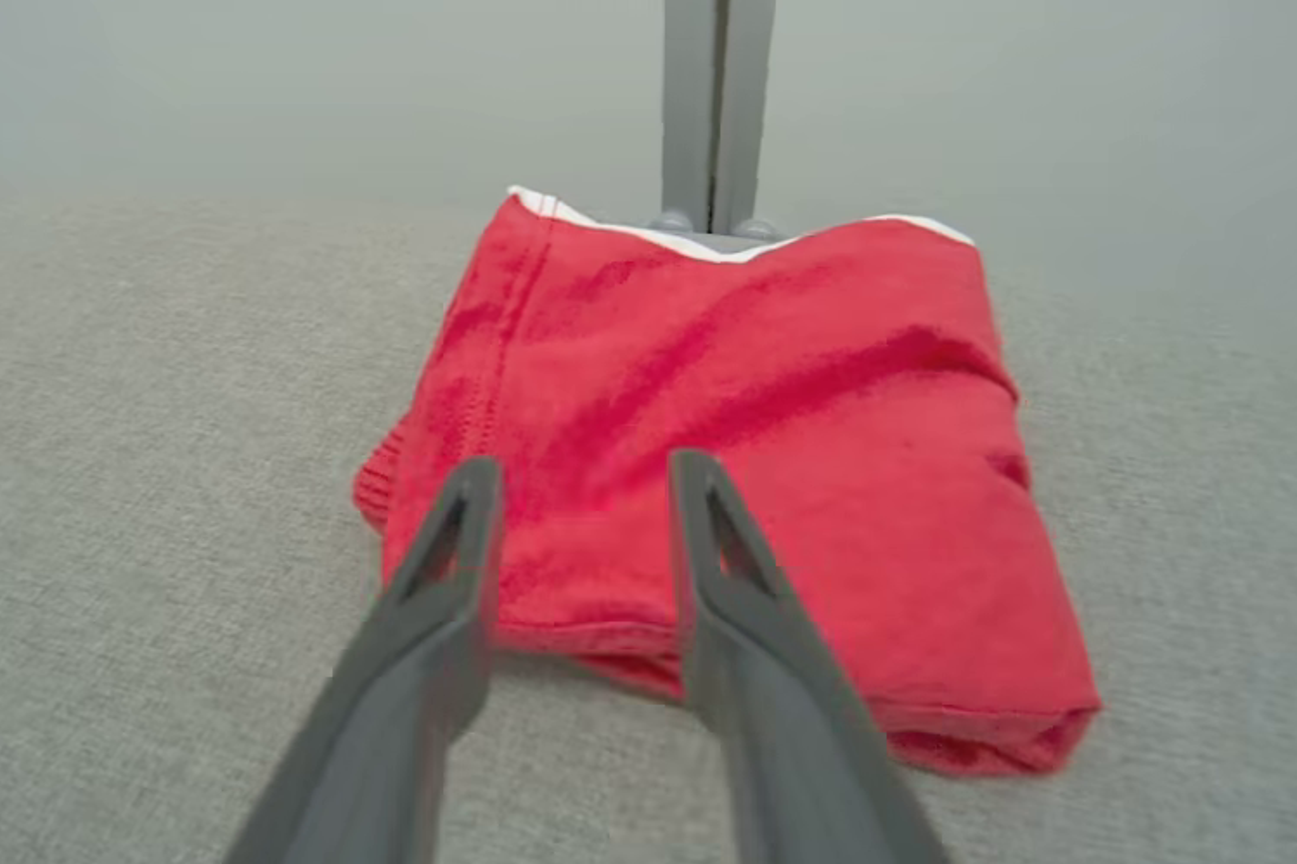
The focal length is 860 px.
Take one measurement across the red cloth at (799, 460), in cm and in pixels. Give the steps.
True size ≈ 14.8 cm
Edges: (430, 357), (1043, 529)
Size in pixels = √((1043 - 430)² + (529 - 357)²) = 637 px
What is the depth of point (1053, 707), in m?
0.162
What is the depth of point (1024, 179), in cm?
59.0
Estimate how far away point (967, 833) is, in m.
0.168
